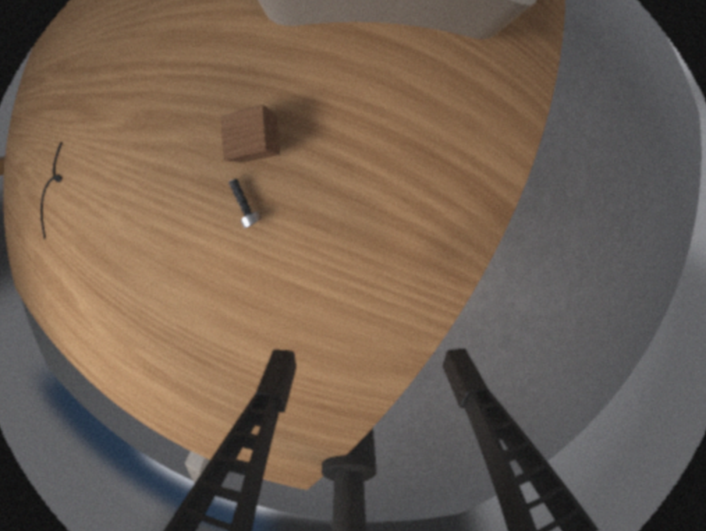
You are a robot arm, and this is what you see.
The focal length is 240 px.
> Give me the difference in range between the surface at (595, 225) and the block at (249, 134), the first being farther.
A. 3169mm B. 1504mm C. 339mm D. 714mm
D
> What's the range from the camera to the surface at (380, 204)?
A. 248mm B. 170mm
B
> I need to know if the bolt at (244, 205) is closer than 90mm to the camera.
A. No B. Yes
A
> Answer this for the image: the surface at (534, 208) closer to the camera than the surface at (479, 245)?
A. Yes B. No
B
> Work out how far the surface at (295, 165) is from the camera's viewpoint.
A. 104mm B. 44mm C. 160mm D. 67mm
C
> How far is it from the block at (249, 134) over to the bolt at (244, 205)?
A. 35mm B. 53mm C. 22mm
B
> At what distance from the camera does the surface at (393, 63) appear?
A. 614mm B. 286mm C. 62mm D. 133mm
D
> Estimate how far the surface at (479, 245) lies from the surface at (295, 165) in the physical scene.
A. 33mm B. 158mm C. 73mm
B
